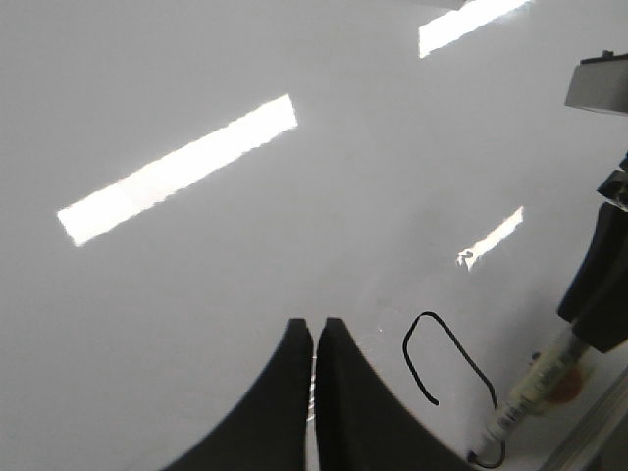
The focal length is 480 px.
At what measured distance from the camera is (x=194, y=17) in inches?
15.37

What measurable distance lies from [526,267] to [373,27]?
245 millimetres

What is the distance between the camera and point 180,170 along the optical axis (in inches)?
13.13

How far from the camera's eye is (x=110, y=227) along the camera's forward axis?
0.305m

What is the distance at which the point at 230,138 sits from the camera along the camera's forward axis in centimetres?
35.4

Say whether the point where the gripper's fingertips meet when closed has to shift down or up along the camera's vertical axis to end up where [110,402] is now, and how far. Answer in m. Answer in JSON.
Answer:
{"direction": "down", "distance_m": 0.069}

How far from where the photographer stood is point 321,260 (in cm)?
33.2

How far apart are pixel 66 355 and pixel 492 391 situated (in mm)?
261

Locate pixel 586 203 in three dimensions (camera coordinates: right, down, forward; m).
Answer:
(0.229, -0.010, 0.411)

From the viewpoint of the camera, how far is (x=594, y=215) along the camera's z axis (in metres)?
0.408

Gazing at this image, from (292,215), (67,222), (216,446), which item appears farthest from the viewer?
(292,215)

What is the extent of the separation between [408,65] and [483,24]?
0.109 m

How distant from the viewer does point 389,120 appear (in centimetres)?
39.9

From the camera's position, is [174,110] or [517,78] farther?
[517,78]

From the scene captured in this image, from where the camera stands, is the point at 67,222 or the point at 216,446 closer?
the point at 216,446

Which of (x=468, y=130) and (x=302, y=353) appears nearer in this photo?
(x=302, y=353)

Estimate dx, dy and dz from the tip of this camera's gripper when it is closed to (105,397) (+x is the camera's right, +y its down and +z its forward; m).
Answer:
(-0.113, 0.066, 0.150)

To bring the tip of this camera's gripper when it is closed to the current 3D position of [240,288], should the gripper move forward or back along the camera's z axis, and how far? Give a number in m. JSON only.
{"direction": "forward", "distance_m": 0.193}

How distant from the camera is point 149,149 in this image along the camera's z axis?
0.334m

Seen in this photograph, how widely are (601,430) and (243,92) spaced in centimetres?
34.4

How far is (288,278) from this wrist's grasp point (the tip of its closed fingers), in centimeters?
20.5

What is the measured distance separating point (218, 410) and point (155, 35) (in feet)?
0.901

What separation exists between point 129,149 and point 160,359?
14.2cm

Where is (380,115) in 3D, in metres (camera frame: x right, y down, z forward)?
(0.054, -0.083, 0.399)

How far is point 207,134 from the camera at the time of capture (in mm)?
350

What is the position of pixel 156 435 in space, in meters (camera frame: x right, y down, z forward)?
(-0.086, 0.119, 0.264)

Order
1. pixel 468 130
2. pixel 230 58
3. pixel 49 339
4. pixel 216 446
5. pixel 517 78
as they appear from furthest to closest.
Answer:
pixel 517 78, pixel 468 130, pixel 230 58, pixel 49 339, pixel 216 446
